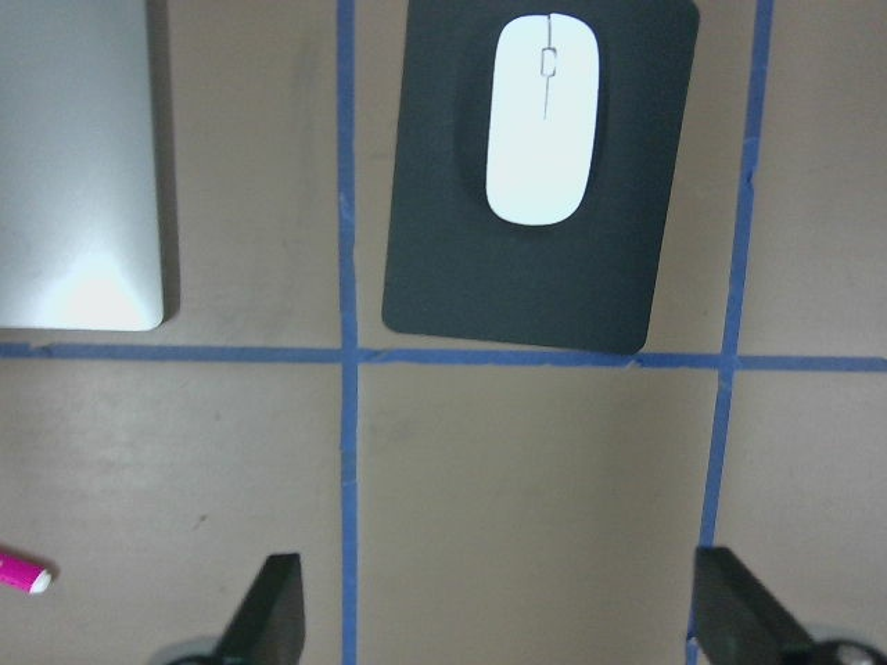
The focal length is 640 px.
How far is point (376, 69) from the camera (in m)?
0.362
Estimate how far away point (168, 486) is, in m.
0.405
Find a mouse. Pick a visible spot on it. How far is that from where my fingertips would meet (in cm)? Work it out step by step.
Where the fingertips would meet: pixel (495, 568), depth ≈ 16.0 cm
Mouse: pixel (546, 68), depth ≈ 34.5 cm
Forward = object depth - fingertip depth = 34.5 - 16.0 = 18.5 cm
Right of the fingertips ≈ 4.0 cm
Down from the fingertips ≈ -20.0 cm
Straight-line distance = √(forward² + right² + down²) = √(18.5² + 4.0² + (-20.0)²) = 27.5 cm
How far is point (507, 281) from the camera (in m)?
0.389
